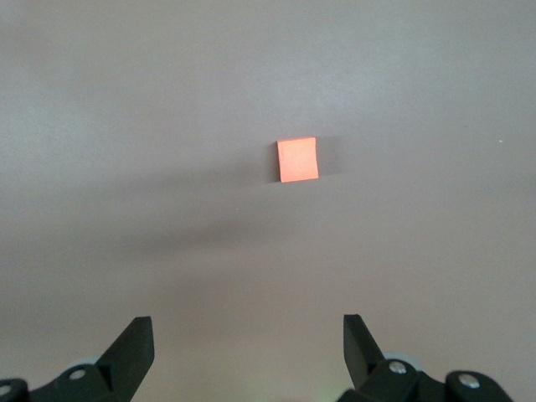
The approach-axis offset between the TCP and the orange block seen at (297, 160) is 362 mm.
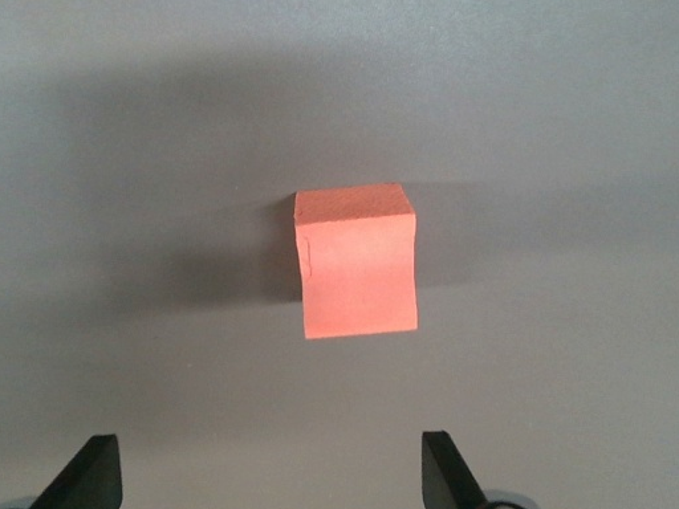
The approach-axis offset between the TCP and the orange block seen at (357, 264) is 100 mm.
